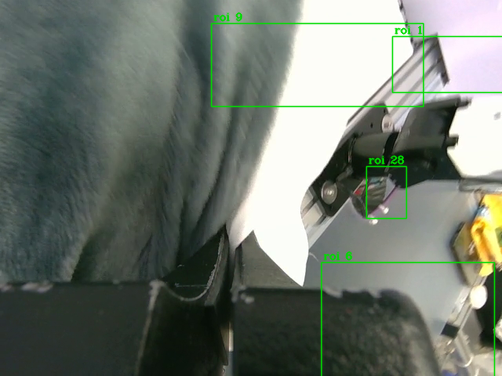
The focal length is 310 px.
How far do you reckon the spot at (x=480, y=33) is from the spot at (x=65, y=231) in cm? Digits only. 65.3
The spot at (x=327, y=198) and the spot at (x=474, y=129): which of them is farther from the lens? spot at (x=327, y=198)
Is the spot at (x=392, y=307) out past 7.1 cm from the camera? No.
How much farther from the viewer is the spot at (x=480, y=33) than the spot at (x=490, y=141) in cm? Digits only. 23.1
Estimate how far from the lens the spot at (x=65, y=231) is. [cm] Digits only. 10.5
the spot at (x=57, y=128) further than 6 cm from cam Yes.
